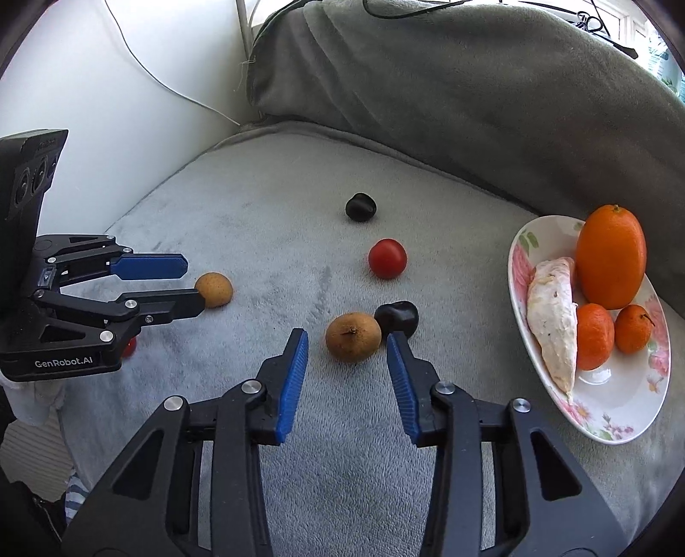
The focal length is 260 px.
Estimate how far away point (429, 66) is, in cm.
16.8
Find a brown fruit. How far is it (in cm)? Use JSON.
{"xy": [353, 335], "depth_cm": 12.5}
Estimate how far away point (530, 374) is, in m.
0.120
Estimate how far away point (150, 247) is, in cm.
21.4
